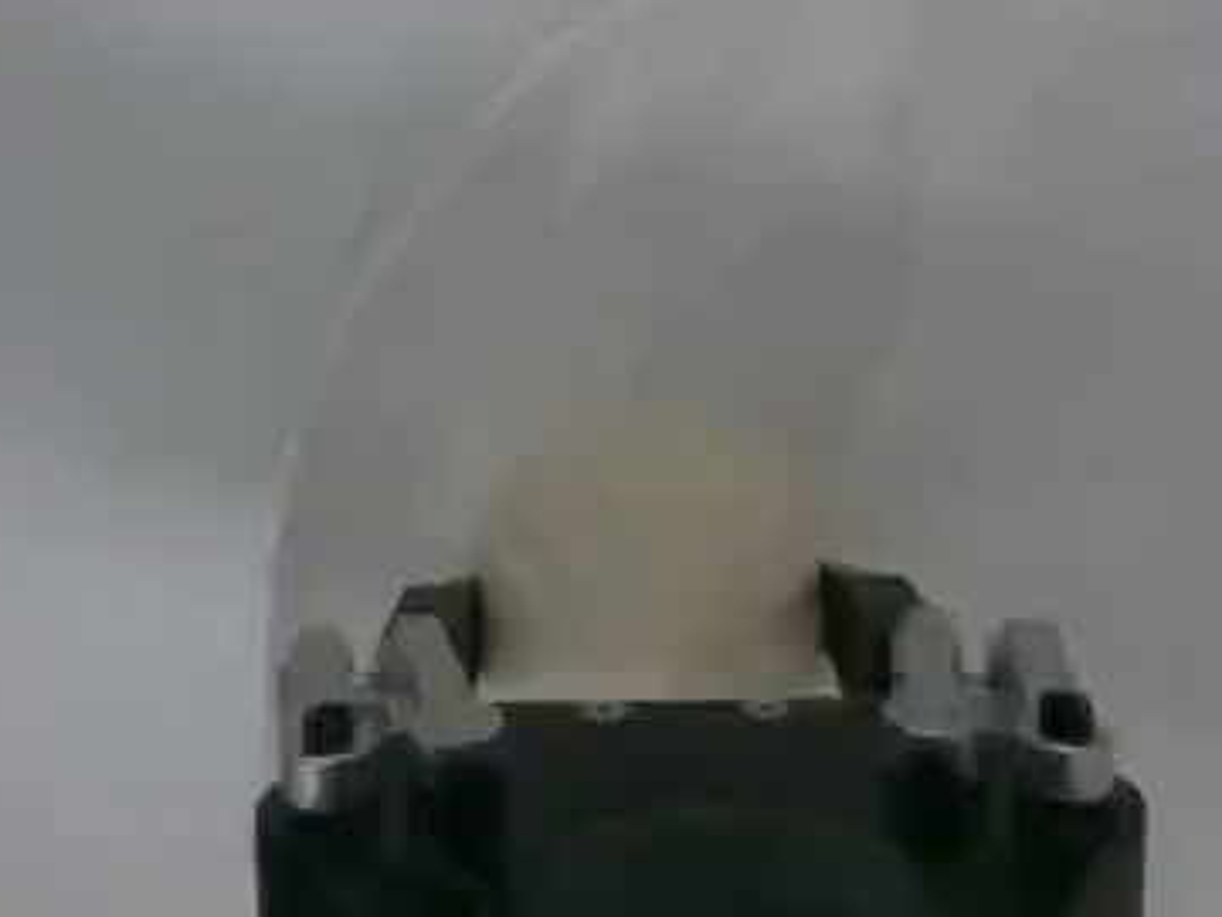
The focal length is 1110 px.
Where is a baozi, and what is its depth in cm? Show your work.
Location: (660, 534)
Opposite edges: (473, 560), (812, 548)
Size in pixels = sqrt((812 - 473)**2 + (560 - 548)**2) = 339 px
True size ~ 6.2 cm
Distance = focal length * true size / size in pixels = 1110 * 6.2 / 339 = 20.3 cm
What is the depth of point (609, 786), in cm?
11.8
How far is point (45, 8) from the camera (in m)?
0.257
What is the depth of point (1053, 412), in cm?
23.3
